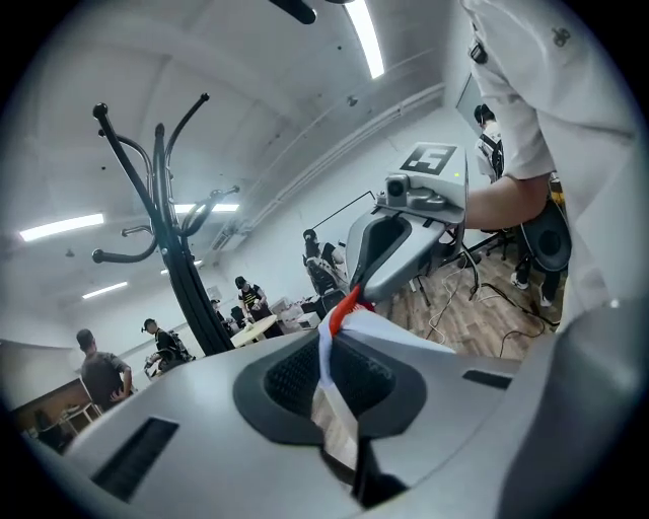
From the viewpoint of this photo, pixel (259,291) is 2.657 metres away.
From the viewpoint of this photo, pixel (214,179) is 2.528 metres away.
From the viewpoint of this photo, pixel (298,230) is 3.610 metres away.
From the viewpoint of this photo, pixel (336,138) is 2.668 metres away.
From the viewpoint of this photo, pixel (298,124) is 2.442 metres away.
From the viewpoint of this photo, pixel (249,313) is 2.595 metres away.
